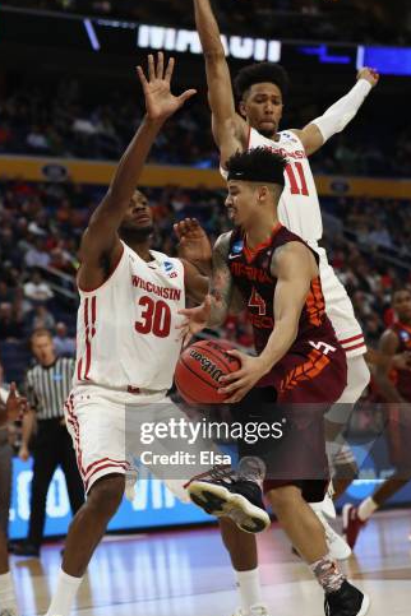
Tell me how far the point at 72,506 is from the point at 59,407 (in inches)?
36.8

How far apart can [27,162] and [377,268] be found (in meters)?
7.91

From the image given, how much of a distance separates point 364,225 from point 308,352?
23911 mm

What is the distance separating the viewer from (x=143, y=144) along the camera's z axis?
557 centimetres

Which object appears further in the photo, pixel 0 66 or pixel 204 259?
pixel 0 66

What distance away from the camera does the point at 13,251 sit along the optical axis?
69.8ft

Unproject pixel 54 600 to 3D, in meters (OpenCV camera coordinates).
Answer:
(-0.69, 1.34, 5.74)

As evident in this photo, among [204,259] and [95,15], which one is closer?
[204,259]

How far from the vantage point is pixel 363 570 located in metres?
9.11

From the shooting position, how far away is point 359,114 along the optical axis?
35840mm

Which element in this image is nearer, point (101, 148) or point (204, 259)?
point (204, 259)

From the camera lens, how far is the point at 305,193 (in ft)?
22.4

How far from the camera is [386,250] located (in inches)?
1126

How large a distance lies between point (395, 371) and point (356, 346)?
4817mm

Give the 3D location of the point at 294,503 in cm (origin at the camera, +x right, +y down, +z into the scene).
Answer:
(39, 86, 552)

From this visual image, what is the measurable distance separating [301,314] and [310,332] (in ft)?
0.32

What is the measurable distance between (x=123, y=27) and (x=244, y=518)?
23.6 m

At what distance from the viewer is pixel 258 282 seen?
5.70m

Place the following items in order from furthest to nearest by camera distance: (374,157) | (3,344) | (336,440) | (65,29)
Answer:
(374,157) → (65,29) → (3,344) → (336,440)

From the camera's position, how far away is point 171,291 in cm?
629

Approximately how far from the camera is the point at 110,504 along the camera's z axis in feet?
18.8

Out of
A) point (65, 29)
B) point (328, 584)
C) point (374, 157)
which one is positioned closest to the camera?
point (328, 584)

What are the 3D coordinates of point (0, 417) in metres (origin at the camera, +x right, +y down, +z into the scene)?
(-1.11, 0.60, 6.80)
